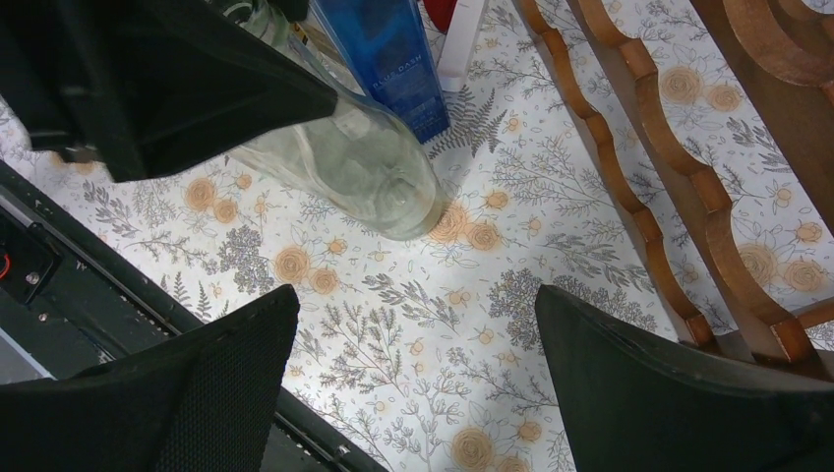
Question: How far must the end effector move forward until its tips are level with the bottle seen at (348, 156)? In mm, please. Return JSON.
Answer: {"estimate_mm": 129}

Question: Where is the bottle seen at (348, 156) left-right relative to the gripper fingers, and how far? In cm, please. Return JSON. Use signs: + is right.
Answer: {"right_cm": -4.5}

